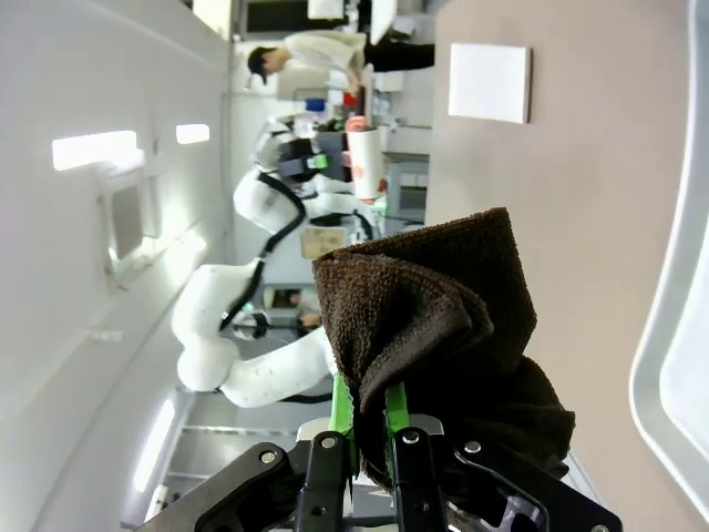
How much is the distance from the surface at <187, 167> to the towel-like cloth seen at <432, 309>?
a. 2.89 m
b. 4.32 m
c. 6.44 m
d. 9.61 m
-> b
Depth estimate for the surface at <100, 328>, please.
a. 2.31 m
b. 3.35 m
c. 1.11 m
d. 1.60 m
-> a
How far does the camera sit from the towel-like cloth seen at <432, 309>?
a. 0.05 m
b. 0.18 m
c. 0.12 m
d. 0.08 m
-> c
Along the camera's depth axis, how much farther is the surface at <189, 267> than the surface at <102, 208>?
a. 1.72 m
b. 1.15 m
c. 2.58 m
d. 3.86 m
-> a
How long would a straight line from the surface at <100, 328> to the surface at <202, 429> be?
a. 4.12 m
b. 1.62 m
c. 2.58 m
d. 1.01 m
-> b
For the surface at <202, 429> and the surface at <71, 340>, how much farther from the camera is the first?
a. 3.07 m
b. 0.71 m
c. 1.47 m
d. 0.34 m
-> c
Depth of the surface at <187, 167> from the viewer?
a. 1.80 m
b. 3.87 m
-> b
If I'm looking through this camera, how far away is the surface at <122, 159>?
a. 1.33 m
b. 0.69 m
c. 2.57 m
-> c
